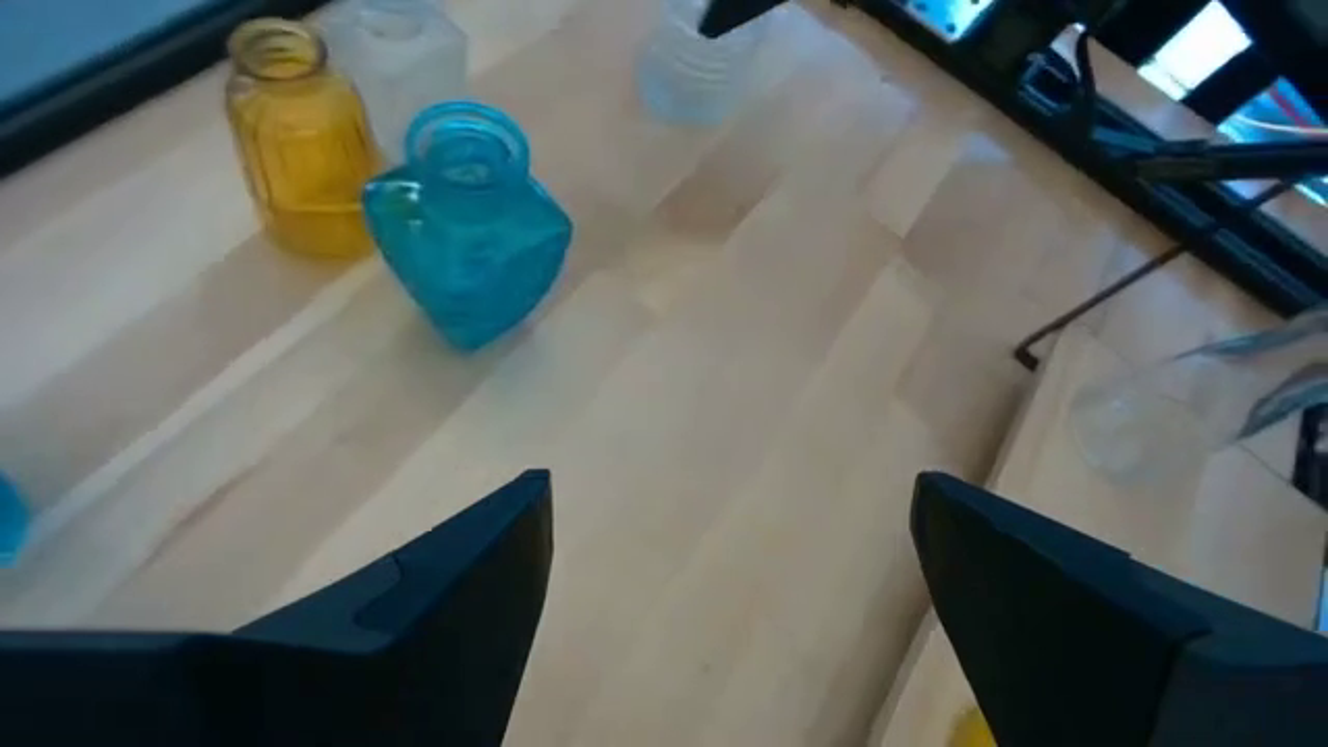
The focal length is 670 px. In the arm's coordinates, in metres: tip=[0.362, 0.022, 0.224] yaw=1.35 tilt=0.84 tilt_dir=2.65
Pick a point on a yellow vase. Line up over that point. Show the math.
Yellow vase: pixel (312, 158)
Going straight down, the gripper lands at: (551, 632)
Offset right in the picture: about -0.130 m
Offset up in the picture: about 0.190 m
Picture right, in the arm's axes = (cos(yaw), sin(yaw)) = (cos(1.35), sin(1.35)) = (0.219, 0.976)
Picture up, in the arm's axes = (-sin(yaw), cos(yaw)) = (-0.976, 0.219)
Move = offset right * picture right + offset up * picture up = -0.130 * (0.219, 0.976) + 0.190 * (-0.976, 0.219) = (-0.214, -0.085) m
New position = tip + move = (0.362, 0.022) + (-0.214, -0.085) = (0.148, -0.063) m
Distance to move = sqrt((-0.214)^2 + (-0.085)^2) = 0.230 m
Already lined up (within 0.02 m)? 0.230 >= 0.02, so no
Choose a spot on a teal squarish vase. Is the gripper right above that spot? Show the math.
Teal squarish vase: pixel (467, 220)
Going straight down, the gripper lands at: (551, 632)
Offset right in the picture: about -0.057 m
Offset up in the picture: about 0.145 m
Picture right, in the arm's axes = (cos(yaw), sin(yaw)) = (cos(1.35), sin(1.35)) = (0.219, 0.976)
Picture up, in the arm's axes = (-sin(yaw), cos(yaw)) = (-0.976, 0.219)
Move = offset right * picture right + offset up * picture up = -0.057 * (0.219, 0.976) + 0.145 * (-0.976, 0.219) = (-0.154, -0.024) m
New position = tip + move = (0.362, 0.022) + (-0.154, -0.024) = (0.208, -0.002) m
Distance to move = sqrt((-0.154)^2 + (-0.024)^2) = 0.156 m
Lined up (within 0.02 m)? 0.156 >= 0.02, so no
